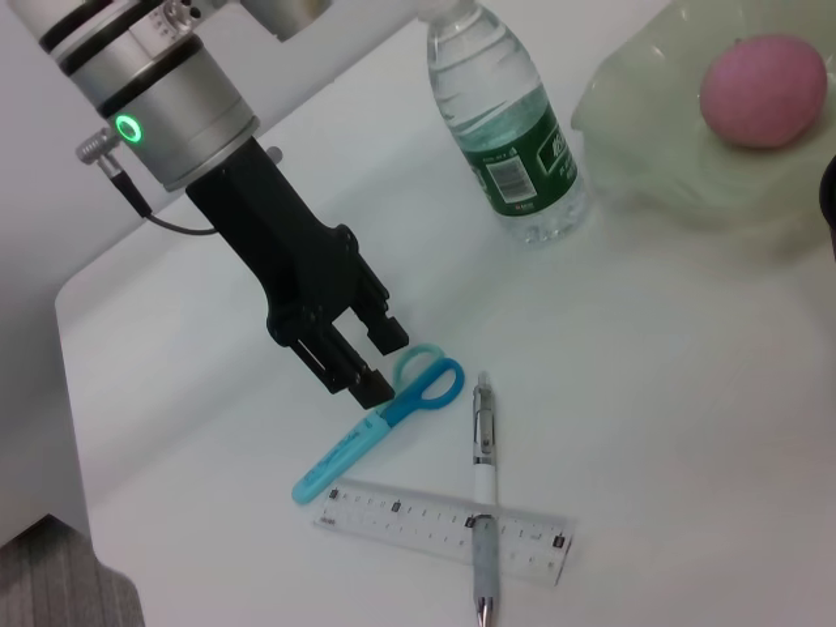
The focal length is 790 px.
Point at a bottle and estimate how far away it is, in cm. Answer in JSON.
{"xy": [491, 101], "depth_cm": 44.2}
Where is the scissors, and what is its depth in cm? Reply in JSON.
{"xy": [389, 414], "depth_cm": 46.0}
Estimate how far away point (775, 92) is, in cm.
43.5
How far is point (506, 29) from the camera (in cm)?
44.0
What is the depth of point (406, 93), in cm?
74.8
